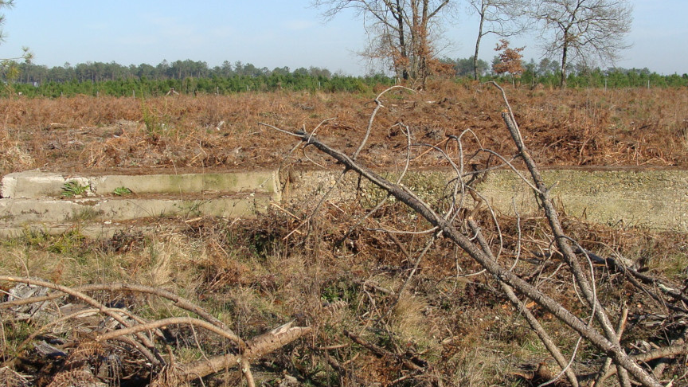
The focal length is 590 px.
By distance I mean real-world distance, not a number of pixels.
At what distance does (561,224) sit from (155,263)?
368 centimetres

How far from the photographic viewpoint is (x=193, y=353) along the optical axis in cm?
355

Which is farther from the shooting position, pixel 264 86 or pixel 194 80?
pixel 194 80

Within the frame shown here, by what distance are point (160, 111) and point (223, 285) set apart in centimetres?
633

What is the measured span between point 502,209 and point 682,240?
1.77 metres

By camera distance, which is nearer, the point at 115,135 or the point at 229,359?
the point at 229,359

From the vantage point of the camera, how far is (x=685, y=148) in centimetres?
759

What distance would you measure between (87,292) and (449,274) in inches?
103

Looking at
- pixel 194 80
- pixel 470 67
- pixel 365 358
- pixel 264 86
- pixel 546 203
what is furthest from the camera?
pixel 470 67

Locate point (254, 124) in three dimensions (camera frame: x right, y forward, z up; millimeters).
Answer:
(-1400, 9233, 1085)

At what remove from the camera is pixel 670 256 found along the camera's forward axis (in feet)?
17.5

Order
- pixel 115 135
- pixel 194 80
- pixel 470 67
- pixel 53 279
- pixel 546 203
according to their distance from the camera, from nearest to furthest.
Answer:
1. pixel 546 203
2. pixel 53 279
3. pixel 115 135
4. pixel 194 80
5. pixel 470 67

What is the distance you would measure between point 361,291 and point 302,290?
483 mm

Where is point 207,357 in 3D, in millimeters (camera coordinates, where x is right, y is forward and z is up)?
(-724, 3192, -872)

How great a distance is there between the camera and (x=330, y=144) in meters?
7.88

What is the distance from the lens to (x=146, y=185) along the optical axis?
642 cm

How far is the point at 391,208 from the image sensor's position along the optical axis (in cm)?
575

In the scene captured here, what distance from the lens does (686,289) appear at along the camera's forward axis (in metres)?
4.20

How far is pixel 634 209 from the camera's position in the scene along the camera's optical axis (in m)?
6.08

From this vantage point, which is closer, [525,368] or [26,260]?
[525,368]

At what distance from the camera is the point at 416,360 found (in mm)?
3363

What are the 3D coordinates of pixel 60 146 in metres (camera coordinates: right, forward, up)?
(-4.12, 8.67, 0.68)

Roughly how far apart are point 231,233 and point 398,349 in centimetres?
264
